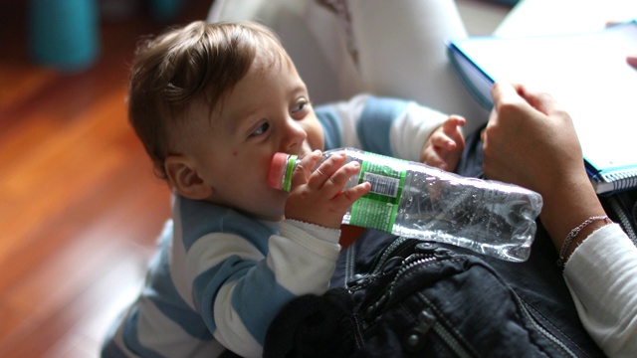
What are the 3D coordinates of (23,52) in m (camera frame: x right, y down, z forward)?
(-0.89, -0.38, 2.04)

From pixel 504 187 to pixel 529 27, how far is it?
426 millimetres

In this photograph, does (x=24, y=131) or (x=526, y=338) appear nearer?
(x=526, y=338)

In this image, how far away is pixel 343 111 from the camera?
1044 millimetres

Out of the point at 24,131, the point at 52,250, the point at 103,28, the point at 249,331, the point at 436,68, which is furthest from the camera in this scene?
the point at 103,28

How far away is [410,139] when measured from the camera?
97 cm

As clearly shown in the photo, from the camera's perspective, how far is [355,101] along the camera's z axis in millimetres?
1057

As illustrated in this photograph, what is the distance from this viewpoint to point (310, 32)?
1.10m

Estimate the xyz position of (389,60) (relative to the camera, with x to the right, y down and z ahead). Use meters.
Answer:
(0.11, -0.18, 1.02)

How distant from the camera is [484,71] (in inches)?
35.4

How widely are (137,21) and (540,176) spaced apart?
5.79 ft

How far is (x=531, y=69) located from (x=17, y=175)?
4.13 ft

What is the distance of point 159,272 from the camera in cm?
92

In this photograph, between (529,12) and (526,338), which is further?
(529,12)

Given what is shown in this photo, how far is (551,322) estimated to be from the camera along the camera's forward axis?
68 cm

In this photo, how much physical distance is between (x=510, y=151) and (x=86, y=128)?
4.37ft

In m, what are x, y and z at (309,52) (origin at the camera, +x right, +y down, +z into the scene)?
(-0.02, -0.21, 1.11)

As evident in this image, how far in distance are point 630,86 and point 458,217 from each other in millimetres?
305

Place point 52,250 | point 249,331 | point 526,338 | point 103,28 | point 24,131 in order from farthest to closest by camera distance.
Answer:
point 103,28
point 24,131
point 52,250
point 249,331
point 526,338

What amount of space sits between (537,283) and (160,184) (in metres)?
1.14

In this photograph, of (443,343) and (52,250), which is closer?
(443,343)

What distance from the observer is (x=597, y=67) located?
0.93 meters

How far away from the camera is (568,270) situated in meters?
0.71
